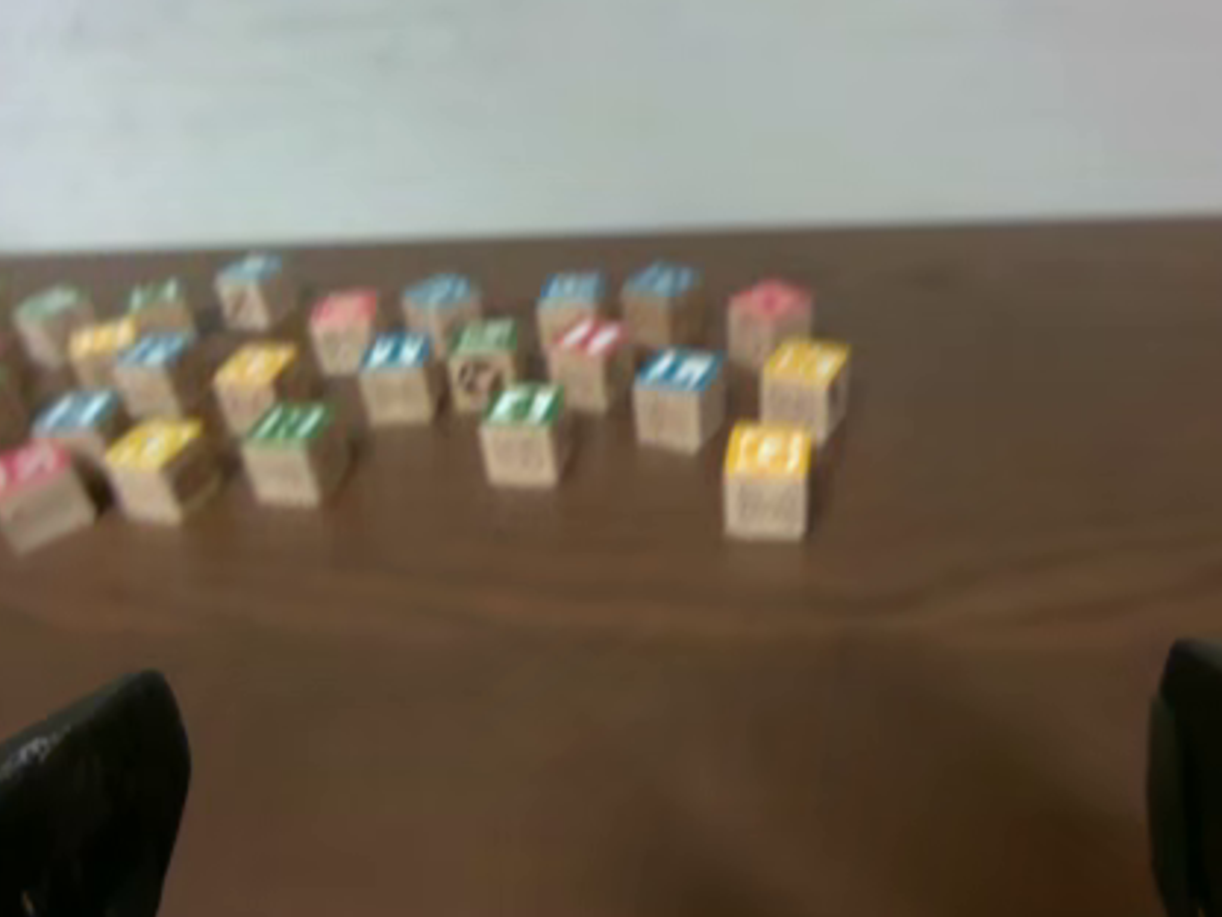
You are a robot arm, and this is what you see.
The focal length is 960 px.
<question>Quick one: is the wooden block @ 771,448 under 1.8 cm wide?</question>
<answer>No</answer>
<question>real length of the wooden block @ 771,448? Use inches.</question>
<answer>1.7 in.</answer>
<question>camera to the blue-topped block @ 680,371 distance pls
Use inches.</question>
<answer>Estimated at 15.9 in.</answer>
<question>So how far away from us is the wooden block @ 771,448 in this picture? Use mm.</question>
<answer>Close to 355 mm.</answer>
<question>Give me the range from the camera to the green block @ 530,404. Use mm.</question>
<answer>Around 394 mm.</answer>
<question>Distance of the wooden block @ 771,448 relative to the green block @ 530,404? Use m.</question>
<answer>Roughly 0.104 m.</answer>
